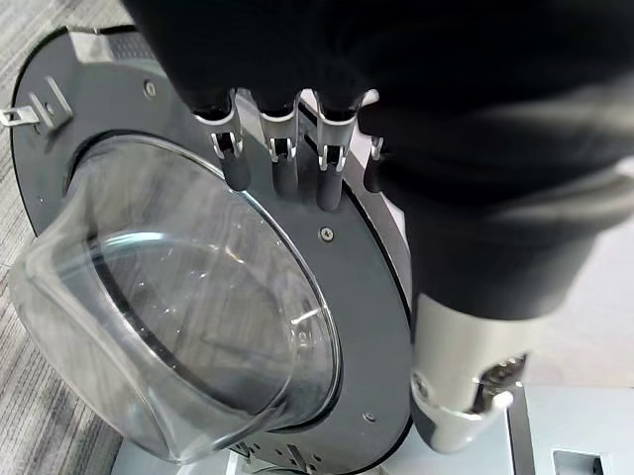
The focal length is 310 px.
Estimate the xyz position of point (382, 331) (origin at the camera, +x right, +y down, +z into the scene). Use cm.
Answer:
(3.7, 4.7, 19.2)

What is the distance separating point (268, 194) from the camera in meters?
0.16

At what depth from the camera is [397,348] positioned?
0.633 feet

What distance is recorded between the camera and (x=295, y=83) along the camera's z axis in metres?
0.07

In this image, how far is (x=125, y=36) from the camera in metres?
0.15

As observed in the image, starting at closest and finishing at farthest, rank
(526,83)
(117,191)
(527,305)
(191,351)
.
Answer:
(526,83), (527,305), (117,191), (191,351)

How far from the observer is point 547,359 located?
707 mm

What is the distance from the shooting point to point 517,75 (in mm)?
43

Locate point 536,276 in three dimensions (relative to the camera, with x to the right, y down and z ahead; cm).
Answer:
(4.6, 0.5, 6.7)

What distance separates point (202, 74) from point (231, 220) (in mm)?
122

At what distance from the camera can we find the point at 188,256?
21.8 cm

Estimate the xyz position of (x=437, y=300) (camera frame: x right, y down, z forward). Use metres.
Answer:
(0.030, 0.012, 0.081)

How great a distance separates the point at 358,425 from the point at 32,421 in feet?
1.65

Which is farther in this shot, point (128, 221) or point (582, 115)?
point (128, 221)

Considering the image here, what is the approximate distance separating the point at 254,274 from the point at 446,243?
0.546ft

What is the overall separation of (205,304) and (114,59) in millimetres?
159

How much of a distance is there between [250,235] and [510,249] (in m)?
0.15

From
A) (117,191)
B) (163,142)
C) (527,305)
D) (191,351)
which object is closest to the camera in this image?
(527,305)

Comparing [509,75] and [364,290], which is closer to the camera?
[509,75]

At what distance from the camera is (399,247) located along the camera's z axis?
16.7cm

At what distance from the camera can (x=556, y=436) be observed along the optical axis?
10.40 inches

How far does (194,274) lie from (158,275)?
3.3 centimetres
